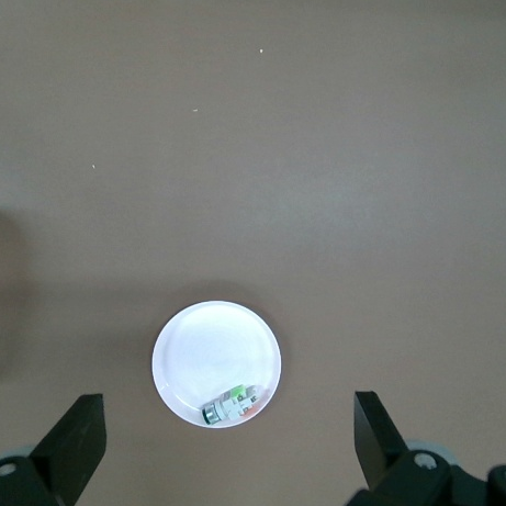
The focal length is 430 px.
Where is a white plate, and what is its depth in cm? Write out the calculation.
Pixel: (216, 346)
Endpoints: (153, 364), (280, 364)
Size in pixels = 280 - 153 = 127 px
Real size ≈ 18.3 cm
Depth = focal length · real size / size in pixels = 430 · 18.3 / 127 = 62.0 cm
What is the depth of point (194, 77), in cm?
61.5
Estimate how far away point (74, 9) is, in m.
0.61
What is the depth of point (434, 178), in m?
0.63
